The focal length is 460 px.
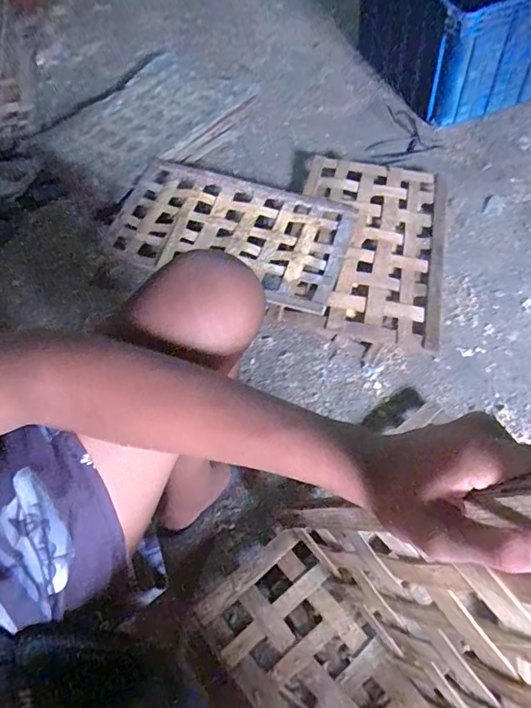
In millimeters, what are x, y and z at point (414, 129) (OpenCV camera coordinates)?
(420, -632, 1306)

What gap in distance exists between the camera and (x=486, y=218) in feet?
3.658

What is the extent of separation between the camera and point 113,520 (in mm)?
383

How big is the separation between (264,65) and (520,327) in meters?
1.125

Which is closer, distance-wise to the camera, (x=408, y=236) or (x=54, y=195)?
(x=408, y=236)

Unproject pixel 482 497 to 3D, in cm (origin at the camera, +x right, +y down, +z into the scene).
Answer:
(11.5, 7.6, 24.7)

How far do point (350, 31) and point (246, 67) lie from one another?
394 mm

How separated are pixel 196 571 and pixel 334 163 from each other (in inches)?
38.14

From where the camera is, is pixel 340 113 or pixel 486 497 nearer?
pixel 486 497

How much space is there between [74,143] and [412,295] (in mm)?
931

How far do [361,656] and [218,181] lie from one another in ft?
3.222

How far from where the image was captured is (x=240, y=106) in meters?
1.315

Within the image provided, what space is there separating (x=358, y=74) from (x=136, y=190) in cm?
84.8

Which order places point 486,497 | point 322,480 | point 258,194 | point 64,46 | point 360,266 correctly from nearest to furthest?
point 486,497
point 322,480
point 360,266
point 258,194
point 64,46

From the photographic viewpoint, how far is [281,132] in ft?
4.237

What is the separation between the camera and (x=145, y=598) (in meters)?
0.440

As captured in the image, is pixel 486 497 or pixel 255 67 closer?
pixel 486 497

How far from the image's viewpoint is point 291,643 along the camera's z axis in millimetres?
650

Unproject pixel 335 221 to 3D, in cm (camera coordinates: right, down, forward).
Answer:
(16.0, -30.3, 106.4)

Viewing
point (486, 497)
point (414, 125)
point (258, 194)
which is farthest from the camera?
point (414, 125)

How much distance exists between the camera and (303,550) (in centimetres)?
73.7

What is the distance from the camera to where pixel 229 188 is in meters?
1.101

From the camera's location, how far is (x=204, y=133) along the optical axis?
1.234m
